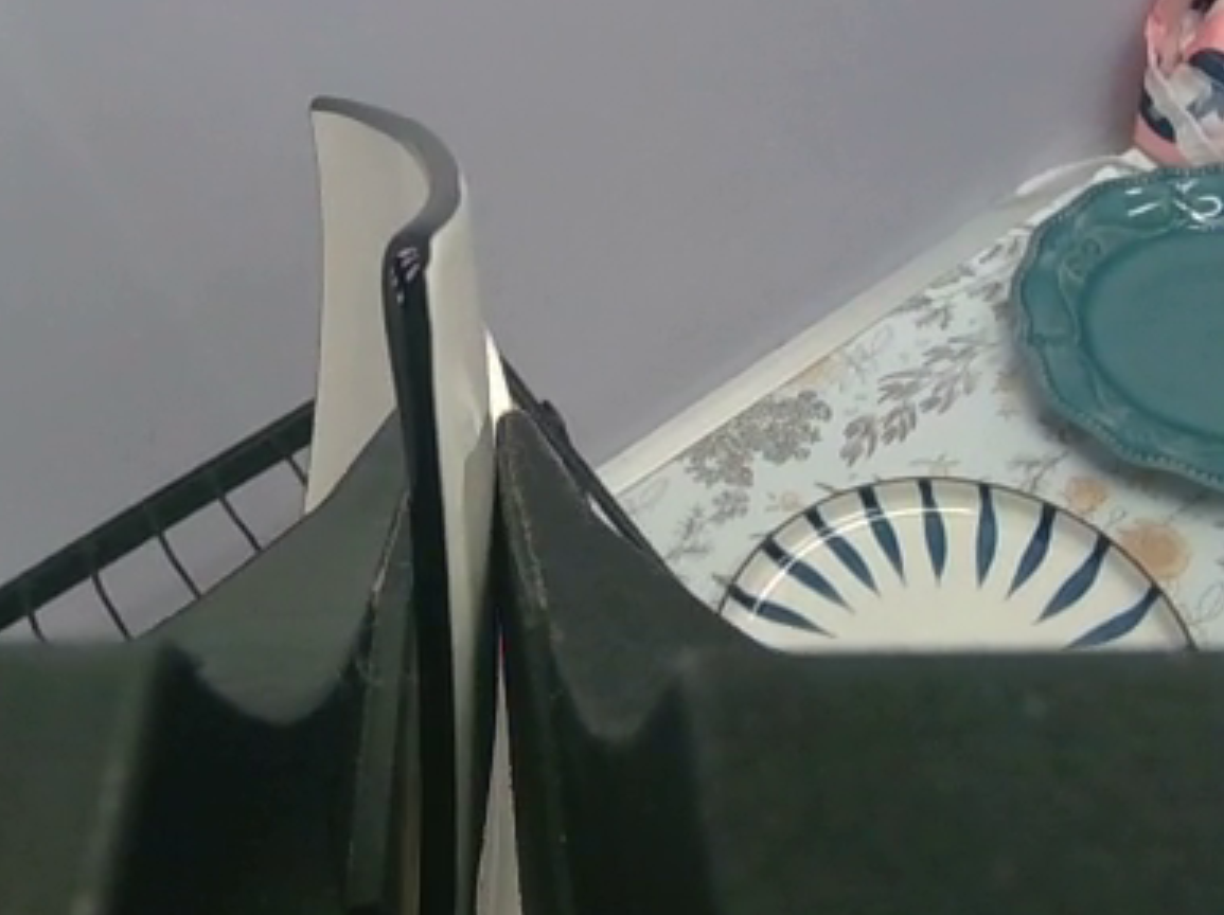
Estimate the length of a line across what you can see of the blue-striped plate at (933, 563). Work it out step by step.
Actual span ≈ 17.0 cm
Edge pixels: (745, 565), (1136, 565)
Span in pixels = 1136 − 745 = 391 px
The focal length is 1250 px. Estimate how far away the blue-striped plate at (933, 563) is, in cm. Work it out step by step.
Distance = focal length × actual span ÷ span in pixels = 1250 × 17.0 ÷ 391 = 54.3 cm
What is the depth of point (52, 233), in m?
0.445
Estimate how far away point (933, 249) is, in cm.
70.3
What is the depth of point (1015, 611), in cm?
54.9
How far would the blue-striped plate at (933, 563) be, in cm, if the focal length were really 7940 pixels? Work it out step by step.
Distance = focal length × actual span ÷ span in pixels = 7940 × 17.0 ÷ 391 = 345.2 cm
